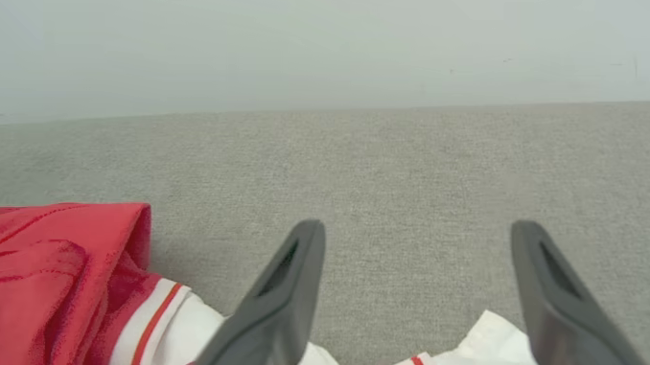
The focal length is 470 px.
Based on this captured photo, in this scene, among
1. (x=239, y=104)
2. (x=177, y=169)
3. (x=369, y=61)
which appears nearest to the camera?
(x=177, y=169)

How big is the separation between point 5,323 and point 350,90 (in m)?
0.50

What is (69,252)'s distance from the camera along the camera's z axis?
0.762ft

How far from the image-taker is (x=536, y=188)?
0.32 m

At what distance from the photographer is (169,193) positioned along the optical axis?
386 millimetres

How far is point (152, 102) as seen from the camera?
0.72 m

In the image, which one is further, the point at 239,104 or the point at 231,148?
the point at 239,104

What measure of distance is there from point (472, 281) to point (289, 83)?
1.499 ft

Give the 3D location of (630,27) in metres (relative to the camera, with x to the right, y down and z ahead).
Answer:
(0.363, -0.189, 0.514)

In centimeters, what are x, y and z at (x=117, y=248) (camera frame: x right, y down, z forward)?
(-9.9, 3.2, 24.4)

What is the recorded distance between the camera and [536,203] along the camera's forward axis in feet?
1.00

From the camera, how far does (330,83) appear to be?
64.1 cm

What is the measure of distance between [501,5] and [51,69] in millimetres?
611

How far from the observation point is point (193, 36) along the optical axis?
64.3 centimetres

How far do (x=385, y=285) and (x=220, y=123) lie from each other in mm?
288

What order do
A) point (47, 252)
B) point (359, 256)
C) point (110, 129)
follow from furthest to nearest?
point (110, 129)
point (359, 256)
point (47, 252)

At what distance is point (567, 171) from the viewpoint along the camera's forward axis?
0.33m

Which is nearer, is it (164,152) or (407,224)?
(407,224)

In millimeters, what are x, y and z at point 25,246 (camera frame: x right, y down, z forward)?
(-138, 30, 240)

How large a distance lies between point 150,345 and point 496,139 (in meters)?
0.29

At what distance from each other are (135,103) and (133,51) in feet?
0.27

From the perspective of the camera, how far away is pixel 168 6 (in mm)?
626

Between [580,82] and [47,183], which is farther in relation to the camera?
[580,82]
